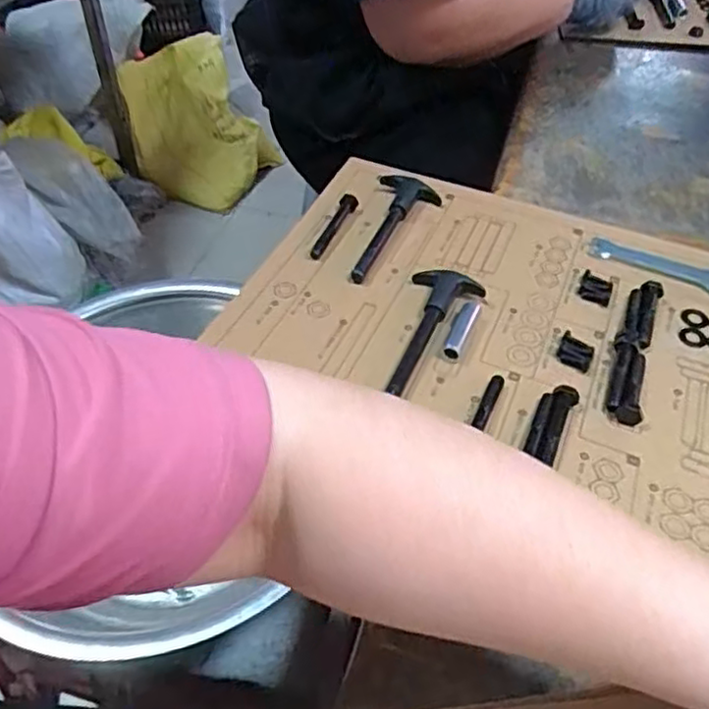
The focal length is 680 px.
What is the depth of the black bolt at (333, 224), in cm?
57.1
